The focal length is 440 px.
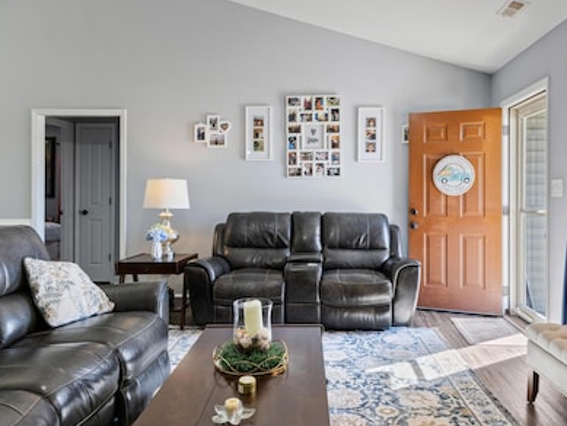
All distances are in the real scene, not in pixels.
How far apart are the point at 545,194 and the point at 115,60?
446 cm

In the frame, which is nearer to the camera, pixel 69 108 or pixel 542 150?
pixel 542 150

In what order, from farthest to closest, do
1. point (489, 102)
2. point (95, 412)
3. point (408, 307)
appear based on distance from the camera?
point (489, 102) → point (408, 307) → point (95, 412)

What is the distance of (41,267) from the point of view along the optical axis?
2.58 m

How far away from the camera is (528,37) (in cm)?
347

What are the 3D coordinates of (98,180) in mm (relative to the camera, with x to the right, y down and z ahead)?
(-2518, -464, 6247)

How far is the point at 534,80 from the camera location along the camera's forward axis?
3.56 metres

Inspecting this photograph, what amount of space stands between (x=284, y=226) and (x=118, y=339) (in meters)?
2.38

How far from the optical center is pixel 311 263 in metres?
4.05

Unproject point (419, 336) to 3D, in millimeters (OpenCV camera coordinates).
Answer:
(1133, 1016, 3596)

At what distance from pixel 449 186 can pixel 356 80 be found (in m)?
1.50

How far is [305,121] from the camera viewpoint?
4693 millimetres

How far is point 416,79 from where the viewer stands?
4606 millimetres

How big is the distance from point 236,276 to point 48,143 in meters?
3.97

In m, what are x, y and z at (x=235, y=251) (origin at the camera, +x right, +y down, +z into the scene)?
(-0.46, 0.38, 4.42)

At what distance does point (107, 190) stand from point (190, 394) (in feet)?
16.6

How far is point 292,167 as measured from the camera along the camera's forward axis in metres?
4.75

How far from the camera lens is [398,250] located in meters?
4.25

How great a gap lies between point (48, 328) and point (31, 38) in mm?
3764

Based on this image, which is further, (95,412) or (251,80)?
(251,80)

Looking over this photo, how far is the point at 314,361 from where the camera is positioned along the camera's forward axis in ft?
6.65

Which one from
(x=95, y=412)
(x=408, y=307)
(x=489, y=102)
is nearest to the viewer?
(x=95, y=412)
